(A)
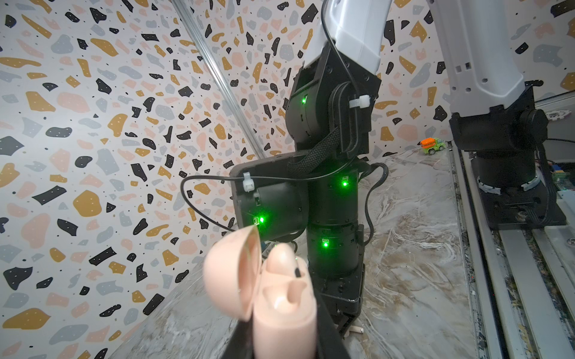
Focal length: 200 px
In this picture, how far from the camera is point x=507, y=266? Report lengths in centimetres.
25.3 cm
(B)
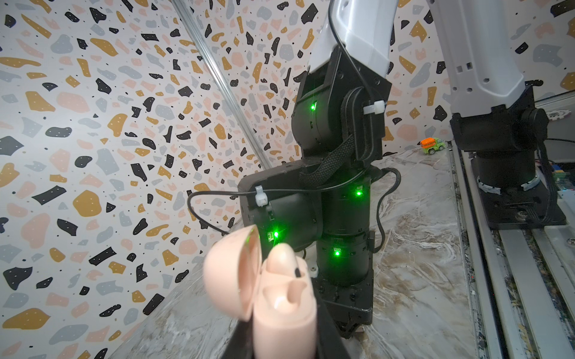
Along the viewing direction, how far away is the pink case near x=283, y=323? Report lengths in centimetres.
5.8 cm
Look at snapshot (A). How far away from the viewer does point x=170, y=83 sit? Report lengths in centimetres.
74.8 cm
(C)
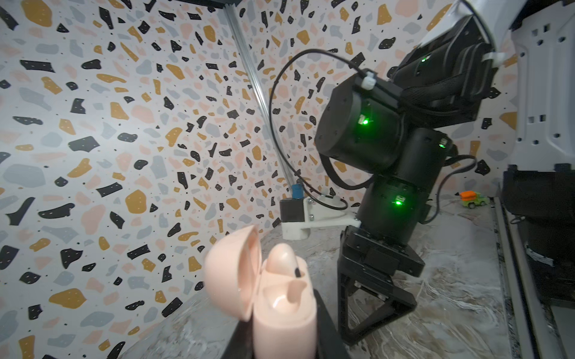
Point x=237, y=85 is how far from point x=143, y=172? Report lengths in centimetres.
53.2 cm
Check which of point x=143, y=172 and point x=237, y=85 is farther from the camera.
point x=237, y=85
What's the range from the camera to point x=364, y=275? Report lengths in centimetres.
17.5 cm
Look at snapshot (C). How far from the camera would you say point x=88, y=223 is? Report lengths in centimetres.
52.8 cm
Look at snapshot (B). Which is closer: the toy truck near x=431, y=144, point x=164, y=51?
the toy truck near x=431, y=144
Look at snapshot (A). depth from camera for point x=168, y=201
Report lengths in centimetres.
69.0 cm
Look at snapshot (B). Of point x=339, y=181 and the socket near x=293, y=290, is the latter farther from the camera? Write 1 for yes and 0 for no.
0
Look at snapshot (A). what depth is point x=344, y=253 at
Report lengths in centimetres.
20.4 cm
